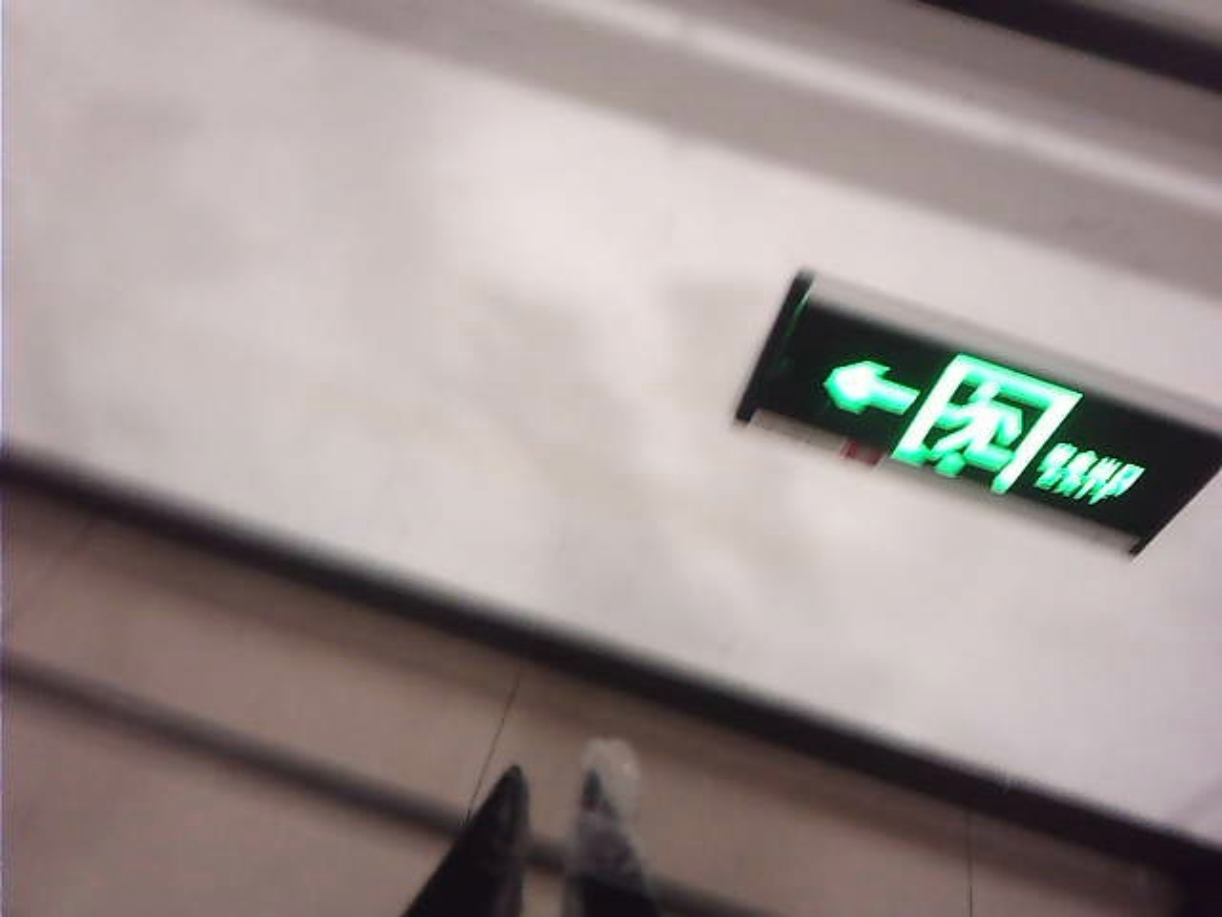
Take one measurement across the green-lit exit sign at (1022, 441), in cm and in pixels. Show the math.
Physical size ≈ 38.8 cm
Edge pixels: (766, 344), (1186, 503)
Size in pixels = √((1186 - 766)² + (503 - 344)²) = 449 px
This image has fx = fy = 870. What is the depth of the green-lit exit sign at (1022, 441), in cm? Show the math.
Depth = focal length · physical size / size in pixels = 870 · 38.8 / 449 = 75.2 cm
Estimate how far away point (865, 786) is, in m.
1.147
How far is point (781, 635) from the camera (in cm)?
100.8
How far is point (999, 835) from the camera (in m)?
1.142
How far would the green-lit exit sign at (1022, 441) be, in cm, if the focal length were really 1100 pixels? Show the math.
Depth = focal length · physical size / size in pixels = 1100 · 38.8 / 449 = 95.1 cm
